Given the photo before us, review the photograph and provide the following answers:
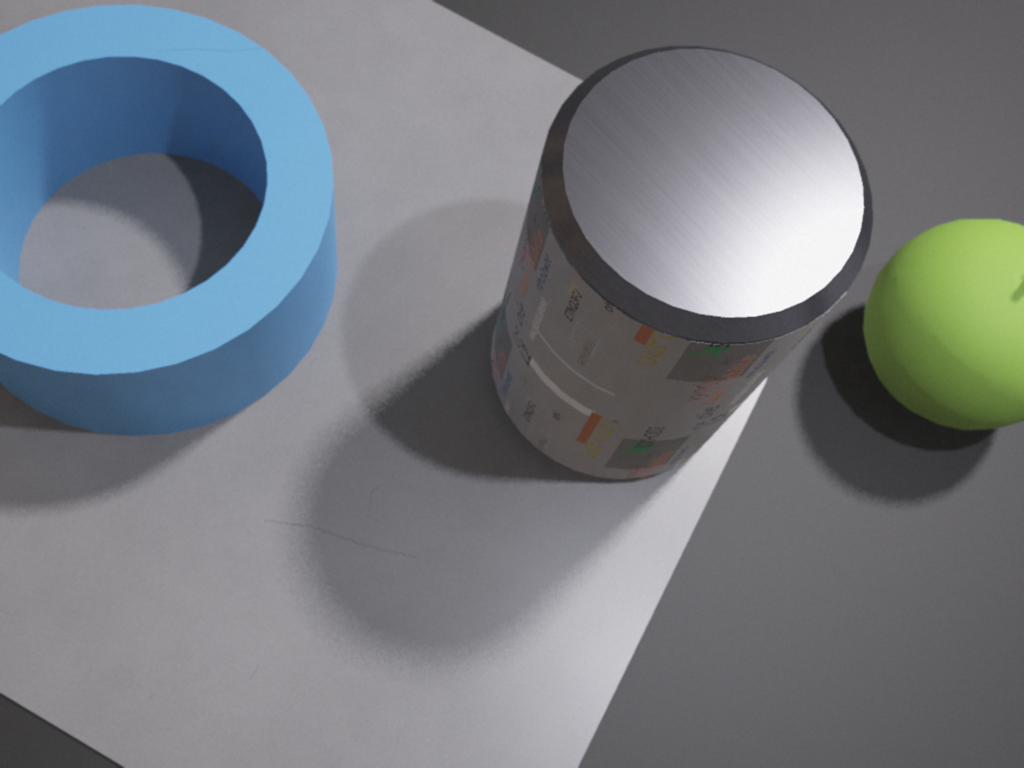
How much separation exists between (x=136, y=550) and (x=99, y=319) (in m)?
0.068

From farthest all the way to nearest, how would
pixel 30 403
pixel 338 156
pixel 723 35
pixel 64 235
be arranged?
pixel 723 35, pixel 338 156, pixel 64 235, pixel 30 403

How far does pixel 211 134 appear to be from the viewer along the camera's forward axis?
12.92 inches

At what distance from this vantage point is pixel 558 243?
0.230 metres

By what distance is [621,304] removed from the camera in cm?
22.5

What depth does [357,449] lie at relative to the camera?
318 millimetres

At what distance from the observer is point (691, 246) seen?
0.749ft

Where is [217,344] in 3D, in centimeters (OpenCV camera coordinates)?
(-7.3, -1.0, 27.3)

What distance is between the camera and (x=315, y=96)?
35.9 cm

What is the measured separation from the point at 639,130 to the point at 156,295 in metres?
0.163

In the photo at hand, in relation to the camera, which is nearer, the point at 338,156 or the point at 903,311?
the point at 903,311

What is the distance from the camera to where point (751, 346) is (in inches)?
9.02

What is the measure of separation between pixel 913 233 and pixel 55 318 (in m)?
0.269

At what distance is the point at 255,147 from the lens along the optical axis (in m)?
0.310

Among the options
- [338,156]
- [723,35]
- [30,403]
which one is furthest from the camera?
[723,35]

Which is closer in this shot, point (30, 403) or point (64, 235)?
point (30, 403)

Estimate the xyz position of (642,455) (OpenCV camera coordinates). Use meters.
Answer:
(0.035, 0.019, 0.298)

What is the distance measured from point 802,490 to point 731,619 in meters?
0.046

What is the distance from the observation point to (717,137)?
0.239 m

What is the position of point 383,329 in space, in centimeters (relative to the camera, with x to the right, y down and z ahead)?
(-3.9, -1.6, 33.2)

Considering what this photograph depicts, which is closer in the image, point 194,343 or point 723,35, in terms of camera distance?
point 194,343

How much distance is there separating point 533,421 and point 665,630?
2.77 inches
